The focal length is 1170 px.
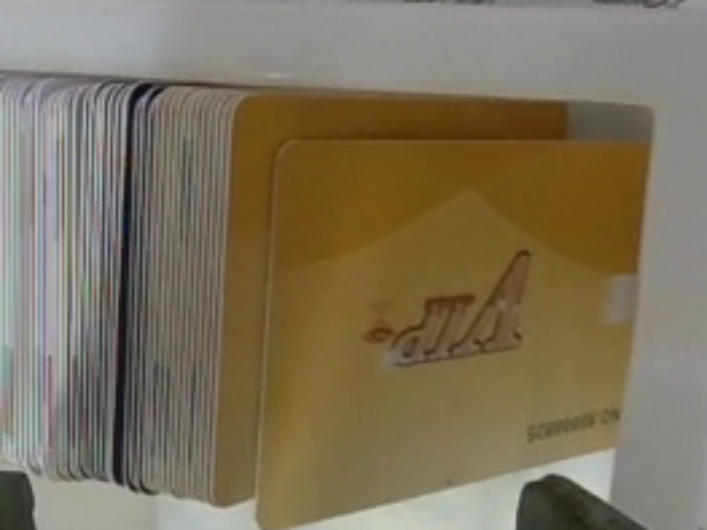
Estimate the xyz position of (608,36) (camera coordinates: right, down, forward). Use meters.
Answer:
(0.031, -0.028, 0.148)

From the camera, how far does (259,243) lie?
142 mm

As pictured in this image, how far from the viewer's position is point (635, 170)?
18.0cm

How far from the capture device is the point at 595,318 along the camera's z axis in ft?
0.598

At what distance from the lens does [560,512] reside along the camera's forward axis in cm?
13.1

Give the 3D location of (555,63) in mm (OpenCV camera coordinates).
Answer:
(25, -25, 149)

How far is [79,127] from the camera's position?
5.75 inches

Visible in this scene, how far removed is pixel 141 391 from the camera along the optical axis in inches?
5.81

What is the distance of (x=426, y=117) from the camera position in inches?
6.22

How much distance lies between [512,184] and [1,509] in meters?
0.081

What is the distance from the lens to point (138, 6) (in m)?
0.156

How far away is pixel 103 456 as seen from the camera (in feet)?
0.494

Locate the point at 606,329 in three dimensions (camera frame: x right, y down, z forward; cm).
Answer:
(3.9, 1.0, 18.4)

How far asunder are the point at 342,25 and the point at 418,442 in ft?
0.189
